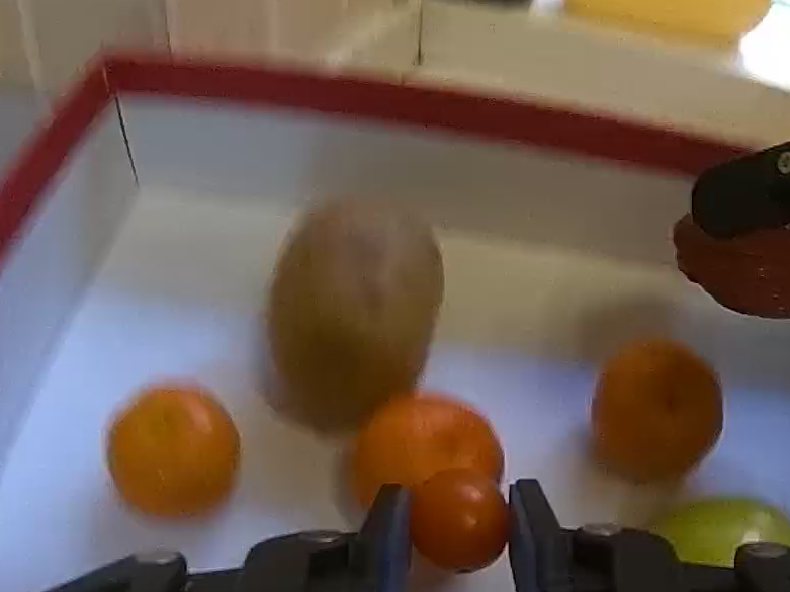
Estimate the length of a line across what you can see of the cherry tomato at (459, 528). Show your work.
Actual span: about 2.0 cm
Edges: (459, 470), (459, 573)
Span in pixels = 573 - 470 = 103 px
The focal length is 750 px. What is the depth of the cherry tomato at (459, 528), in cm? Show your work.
Distance = focal length * actual span / span in pixels = 750 * 2.0 / 103 = 14.6 cm
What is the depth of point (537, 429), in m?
0.235
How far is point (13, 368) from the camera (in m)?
0.204
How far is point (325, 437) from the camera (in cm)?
22.5
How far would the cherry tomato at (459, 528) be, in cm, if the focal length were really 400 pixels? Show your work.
Distance = focal length * actual span / span in pixels = 400 * 2.0 / 103 = 7.8 cm
